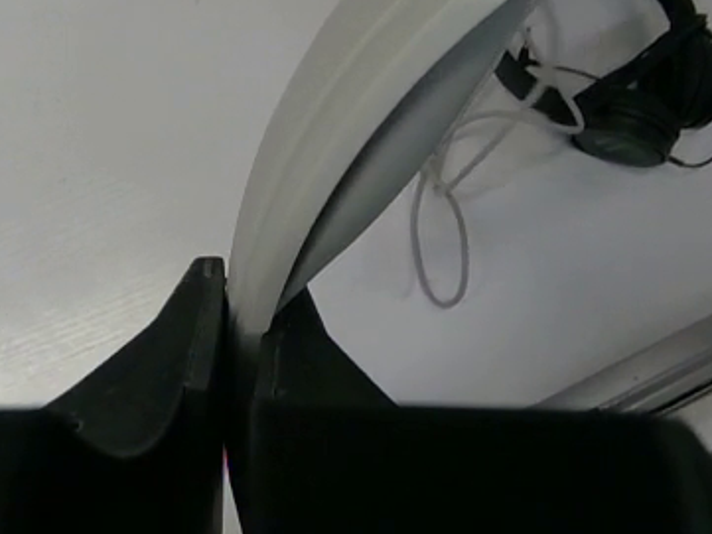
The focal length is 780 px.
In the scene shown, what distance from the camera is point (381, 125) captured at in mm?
103

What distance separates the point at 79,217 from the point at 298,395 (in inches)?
17.72

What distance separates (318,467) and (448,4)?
74 mm

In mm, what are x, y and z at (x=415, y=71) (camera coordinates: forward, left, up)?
(96, -7, 24)

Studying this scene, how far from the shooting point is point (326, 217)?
10.9 centimetres

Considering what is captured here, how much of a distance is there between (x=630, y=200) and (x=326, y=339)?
0.508 metres

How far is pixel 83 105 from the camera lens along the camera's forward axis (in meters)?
0.504

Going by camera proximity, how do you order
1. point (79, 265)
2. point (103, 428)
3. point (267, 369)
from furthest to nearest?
1. point (79, 265)
2. point (267, 369)
3. point (103, 428)

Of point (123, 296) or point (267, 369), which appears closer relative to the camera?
point (267, 369)

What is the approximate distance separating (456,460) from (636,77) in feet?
1.779

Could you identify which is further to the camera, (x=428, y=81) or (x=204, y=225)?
(x=204, y=225)

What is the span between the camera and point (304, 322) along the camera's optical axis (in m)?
0.109

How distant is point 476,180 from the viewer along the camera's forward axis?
549 mm

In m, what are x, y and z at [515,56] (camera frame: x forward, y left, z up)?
(0.562, -0.115, 0.153)

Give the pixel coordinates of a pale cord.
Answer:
(438,231)

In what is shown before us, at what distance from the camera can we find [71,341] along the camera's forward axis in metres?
0.486

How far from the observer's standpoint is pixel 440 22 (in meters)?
0.095

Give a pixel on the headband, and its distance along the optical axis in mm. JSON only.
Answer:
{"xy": [442, 10], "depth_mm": 94}

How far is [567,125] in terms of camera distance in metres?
0.534
